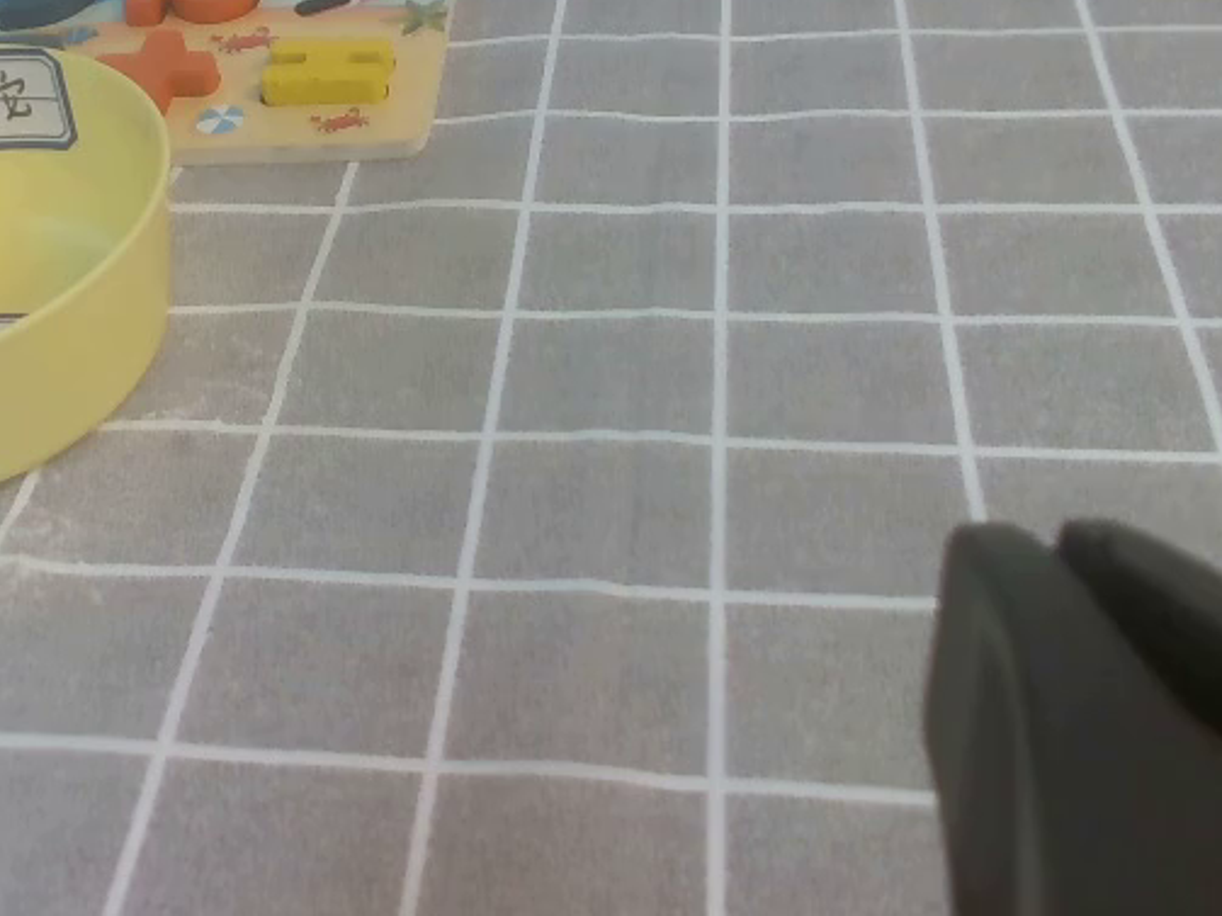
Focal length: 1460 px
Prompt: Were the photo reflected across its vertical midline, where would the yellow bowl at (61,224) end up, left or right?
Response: right

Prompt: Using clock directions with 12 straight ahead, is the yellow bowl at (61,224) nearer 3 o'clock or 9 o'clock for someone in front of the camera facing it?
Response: 3 o'clock

